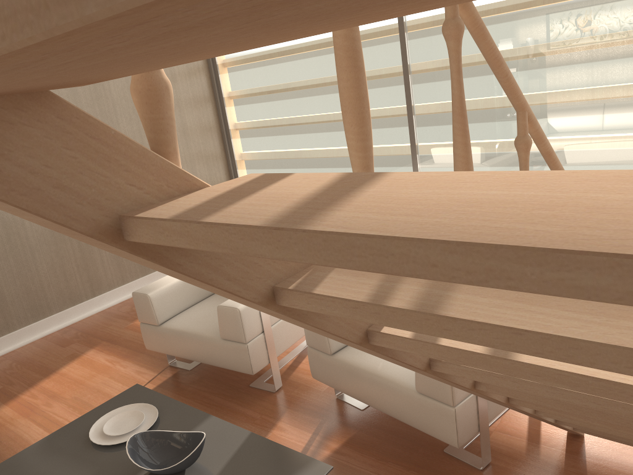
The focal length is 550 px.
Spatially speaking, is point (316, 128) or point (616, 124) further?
point (316, 128)

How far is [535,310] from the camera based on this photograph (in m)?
0.61

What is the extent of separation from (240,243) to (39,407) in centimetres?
338

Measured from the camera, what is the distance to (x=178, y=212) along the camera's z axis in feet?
1.89

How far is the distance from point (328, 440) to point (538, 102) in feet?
8.33

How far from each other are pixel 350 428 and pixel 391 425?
200 millimetres

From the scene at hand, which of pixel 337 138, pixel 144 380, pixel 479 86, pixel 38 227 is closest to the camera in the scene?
pixel 144 380

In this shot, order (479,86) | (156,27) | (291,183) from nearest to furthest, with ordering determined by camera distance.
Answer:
(156,27) → (291,183) → (479,86)

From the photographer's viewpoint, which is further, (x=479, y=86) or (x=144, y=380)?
(x=479, y=86)

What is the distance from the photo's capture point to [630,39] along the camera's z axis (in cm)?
319

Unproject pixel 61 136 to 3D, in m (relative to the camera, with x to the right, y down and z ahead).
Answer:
(-0.26, -0.10, 0.56)

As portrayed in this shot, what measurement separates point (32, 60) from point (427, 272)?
26 cm

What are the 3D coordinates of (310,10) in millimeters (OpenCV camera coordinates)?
(-3, -94, 226)

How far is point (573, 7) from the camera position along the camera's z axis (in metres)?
3.32

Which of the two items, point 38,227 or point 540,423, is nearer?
point 540,423

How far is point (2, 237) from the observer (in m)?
4.11

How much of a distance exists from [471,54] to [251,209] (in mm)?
3669

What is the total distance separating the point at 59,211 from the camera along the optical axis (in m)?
0.56

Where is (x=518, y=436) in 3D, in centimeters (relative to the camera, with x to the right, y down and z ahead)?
(89, 88, 241)

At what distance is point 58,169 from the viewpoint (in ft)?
1.82

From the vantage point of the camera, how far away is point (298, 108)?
494cm

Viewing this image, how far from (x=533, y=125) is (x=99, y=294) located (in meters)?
4.06

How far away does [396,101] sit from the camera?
14.1 ft
